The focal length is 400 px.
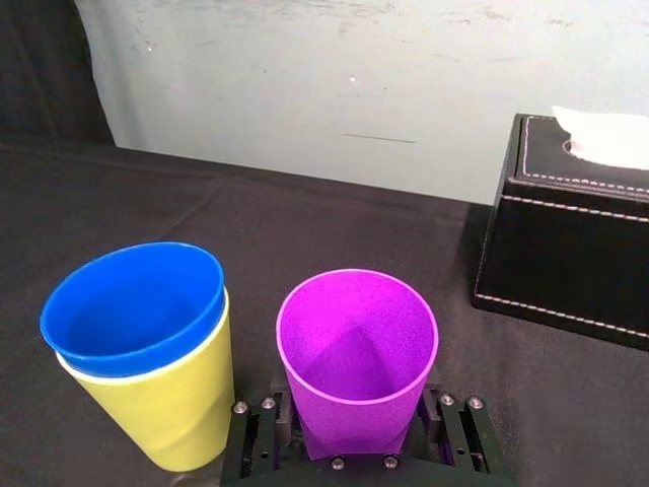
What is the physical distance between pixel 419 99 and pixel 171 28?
1.481ft

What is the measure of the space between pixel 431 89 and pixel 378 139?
0.373 feet

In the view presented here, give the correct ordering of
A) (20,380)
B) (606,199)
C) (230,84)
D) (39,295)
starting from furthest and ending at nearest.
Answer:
(230,84) > (39,295) > (20,380) > (606,199)

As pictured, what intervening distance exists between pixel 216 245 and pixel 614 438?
29.1 cm

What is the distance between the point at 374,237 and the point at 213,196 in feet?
0.575

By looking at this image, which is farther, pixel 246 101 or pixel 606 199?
pixel 246 101

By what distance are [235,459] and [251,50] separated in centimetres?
66.4

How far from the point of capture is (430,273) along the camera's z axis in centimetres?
30.1

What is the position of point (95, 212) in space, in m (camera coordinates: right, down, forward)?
(-0.225, -0.036, 0.384)

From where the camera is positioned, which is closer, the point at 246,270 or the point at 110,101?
the point at 246,270

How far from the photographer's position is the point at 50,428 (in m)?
0.204

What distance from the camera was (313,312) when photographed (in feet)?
0.565

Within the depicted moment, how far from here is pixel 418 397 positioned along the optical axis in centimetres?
15.0

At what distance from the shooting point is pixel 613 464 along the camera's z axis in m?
0.185

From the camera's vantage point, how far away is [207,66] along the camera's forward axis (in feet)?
2.315

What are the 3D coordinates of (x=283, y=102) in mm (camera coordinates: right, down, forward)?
(-78, -253, 687)

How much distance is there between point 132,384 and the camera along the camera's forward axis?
12.9 cm

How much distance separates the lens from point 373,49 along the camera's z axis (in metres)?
0.583

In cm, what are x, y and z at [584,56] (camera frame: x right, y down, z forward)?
(31.8, -24.1, 49.1)

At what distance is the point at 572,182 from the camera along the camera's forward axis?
209 millimetres

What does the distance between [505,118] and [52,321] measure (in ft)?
1.931

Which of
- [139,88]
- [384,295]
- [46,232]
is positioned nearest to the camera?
[384,295]

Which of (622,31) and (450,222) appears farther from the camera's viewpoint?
(622,31)
